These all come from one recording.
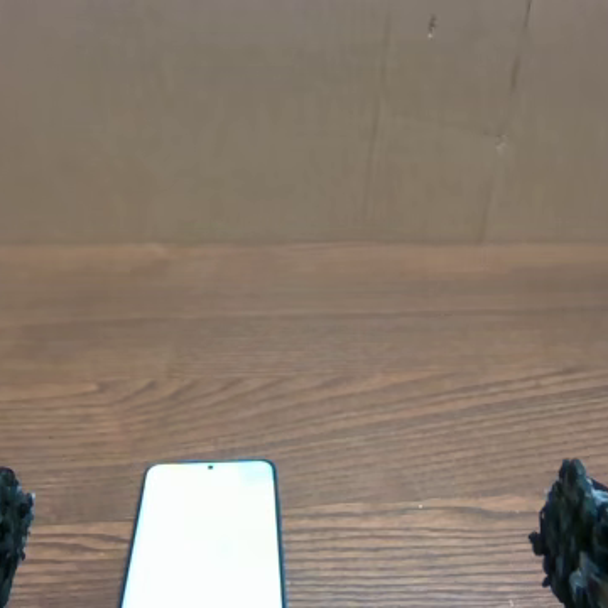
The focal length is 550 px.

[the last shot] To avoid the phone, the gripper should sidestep right.
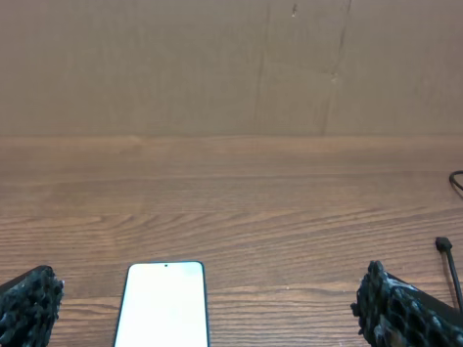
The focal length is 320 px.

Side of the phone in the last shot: left.
